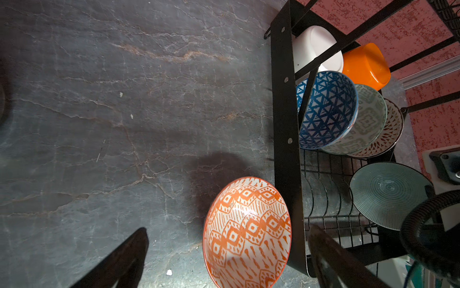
Looking from the orange-patterned bowl seen at (246, 234) in the image, is the dish rack seen at (313, 174) up or down?
[A] down
[B] up
-> [B]
Against the blue-patterned bowl seen at (331, 114), is the orange-patterned bowl seen at (246, 234) positioned right or left in this shot?
[A] right
[B] left
-> [B]
Does the gripper overshoot the blue-patterned bowl seen at (331, 114) with its fingertips when it advances 30 cm in its pointing direction?
[A] No
[B] Yes
-> [B]
From the camera's perspective, does the hand sit right or left of the dish rack seen at (313, 174)?
[A] left
[B] right
-> [A]
Compared to the blue-patterned bowl seen at (331, 114), which way vertically is the dish rack seen at (313, 174) in the image, down or up?
[A] down
[B] up
-> [A]
